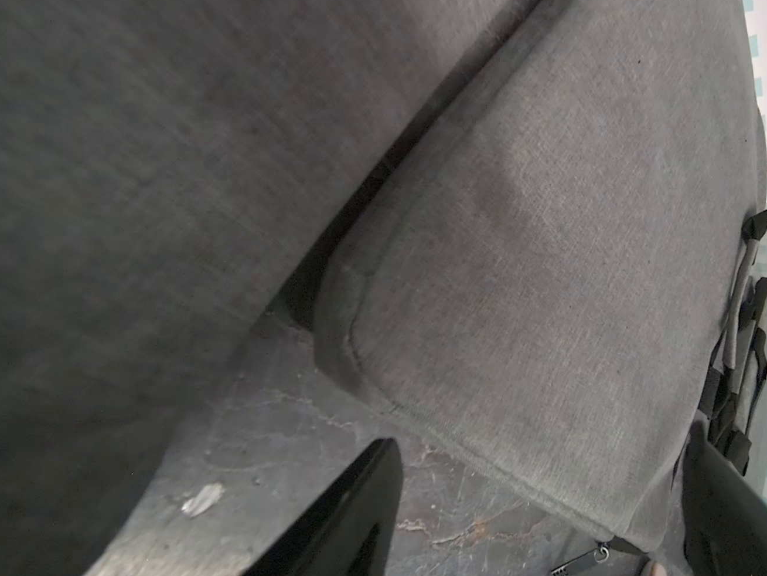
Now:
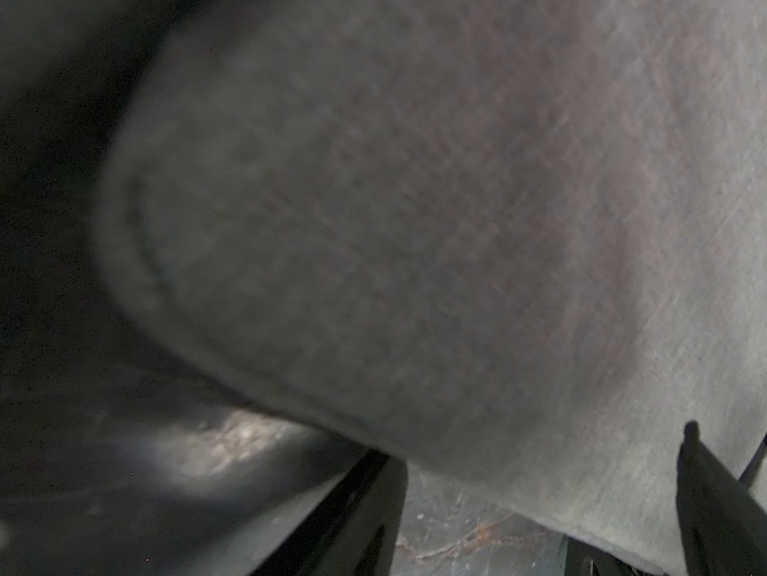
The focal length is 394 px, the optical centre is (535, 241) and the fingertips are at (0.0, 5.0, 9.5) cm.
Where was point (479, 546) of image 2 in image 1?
[478, 539]
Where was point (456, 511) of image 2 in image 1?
[458, 505]
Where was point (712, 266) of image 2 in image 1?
[611, 308]
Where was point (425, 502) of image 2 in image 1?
[436, 495]
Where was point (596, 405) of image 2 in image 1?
[543, 405]
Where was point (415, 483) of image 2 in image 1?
[425, 478]
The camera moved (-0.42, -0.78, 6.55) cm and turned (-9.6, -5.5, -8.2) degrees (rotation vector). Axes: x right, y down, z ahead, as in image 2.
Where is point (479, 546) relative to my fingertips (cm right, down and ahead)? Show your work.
Same point in image 1: (478, 539)
Lens distortion: small
Corrected for the turn = (478, 539) rotated by (9.6, 5.5, 8.2) degrees = (487, 436)
Shift in y = 436 - 546 = -110 px
Pixels from centre = 436 - 241 = 195 px
Depth = (focal length * move down - pixels from centre * move ahead) / shift = (394 * (-0.78) - 195 * 6.55) / (-110) = (-307.32 - 1277.25) / (-110) = -1584.57 / (-110) = 14.4 cm
Right of the camera: about -2.1 cm
Down from the camera: about 10.4 cm
From the fingertips = (right, down, depth) - fingertips = (-2.1, 10.4, 14.4) - (0.0, 5.0, 9.5) = (-2.1, 5.4, 4.9) cm
Between the fingers? no
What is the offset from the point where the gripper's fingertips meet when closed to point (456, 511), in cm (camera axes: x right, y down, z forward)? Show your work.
Same point in image 1: (458, 505)
Lens distortion: small
Corrected for the turn = (458, 505) rotated by (9.6, 5.5, 8.2) degrees = (473, 406)
Shift in y = 406 - 511 = -105 px
Pixels from centre = 406 - 241 = 165 px
Depth = (focal length * move down - pixels from centre * move ahead) / shift = (394 * (-0.78) - 165 * 6.55) / (-105) = (-307.32 - 1080.75) / (-105) = -1388.07 / (-105) = 13.2 cm
Right of the camera: about -2.7 cm
Down from the camera: about 8.5 cm
From the fingertips = (right, down, depth) - fingertips = (-2.7, 8.5, 13.2) - (0.0, 5.0, 9.5) = (-2.7, 3.5, 3.7) cm
Between the fingers? no
